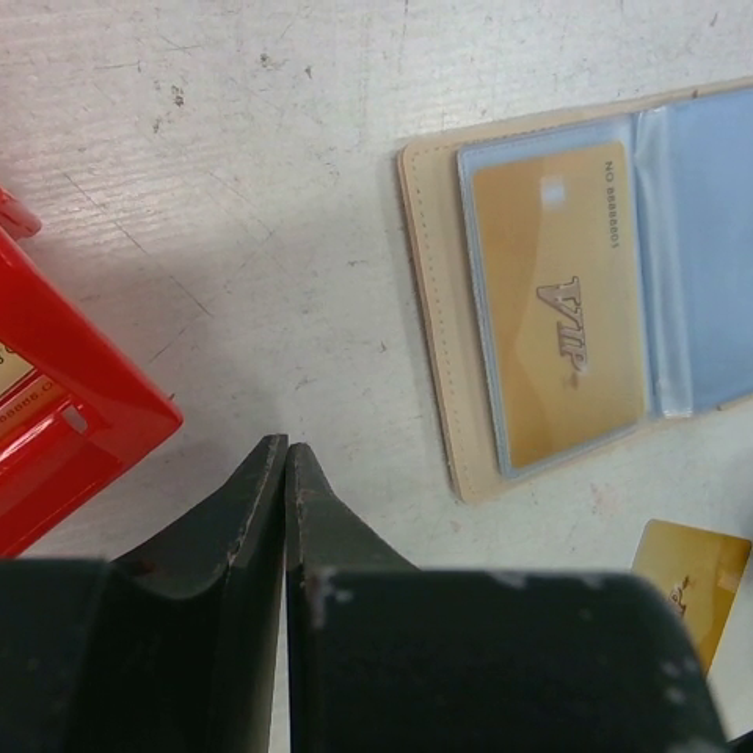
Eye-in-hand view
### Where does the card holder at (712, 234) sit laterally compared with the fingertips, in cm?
Right 13.0 centimetres.

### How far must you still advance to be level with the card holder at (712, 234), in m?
0.077 metres.

